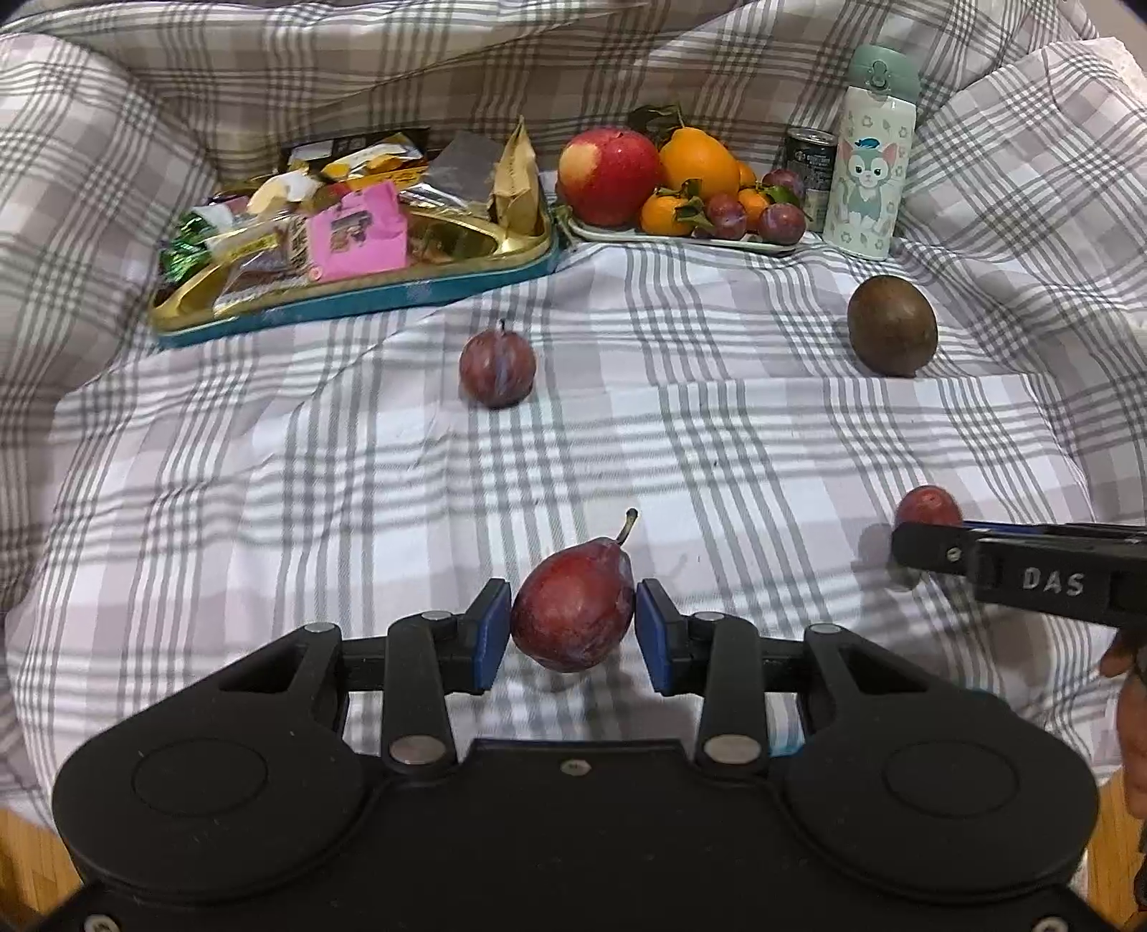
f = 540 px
[request] In the picture, is moving to the cat-print bottle @ (869, 155) from the centre a move towards or away from the right edge?
Options: towards | away from
[reply] towards
[request] Suppose both were swapped for identical balls at the same spots. Which ball would appear tinier, the cat-print bottle @ (869, 155) or the small red pear @ (570, 614)?
Options: the cat-print bottle | the small red pear
[reply] the cat-print bottle
[request] If the frame were rotated by one half-turn, where would the dark can @ (811, 169) sit relative to the loose purple plum @ (497, 364), left or right?
Options: left | right
[reply] left
[request] If a tool must reach the loose purple plum @ (497, 364) from the side facing the cat-print bottle @ (869, 155), is that left or right, from the camera's view?
Options: left | right
[reply] right
[request] Suppose the robot is aiming for the small red pear @ (570, 614) but is positioned above the dark can @ (811, 169) by mistake. To fix this, should it move left or right?
Options: left | right
[reply] left
[request] If arms enter from the left and right edges of the photo and the nearer arm always does the grasp, should the right arm take the brown round fruit @ (891, 325)?
Options: no | yes
[reply] yes
